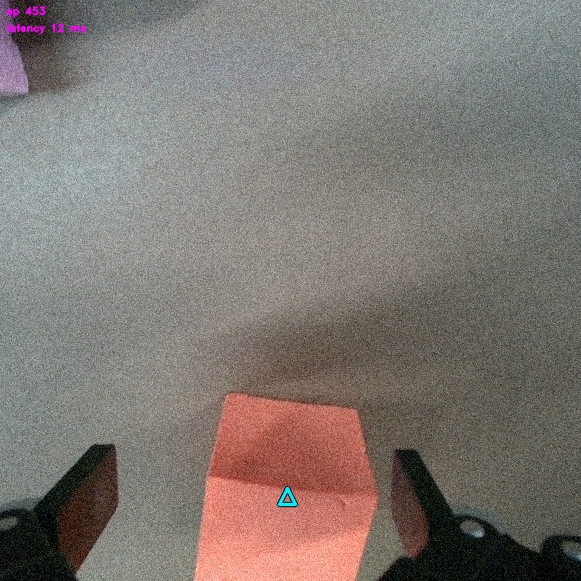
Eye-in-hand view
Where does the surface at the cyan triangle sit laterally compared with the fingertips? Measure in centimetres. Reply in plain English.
Lining my fingers up with the surface at the cyan triangle takes a sideways move of 1.1 centimetres to the right.
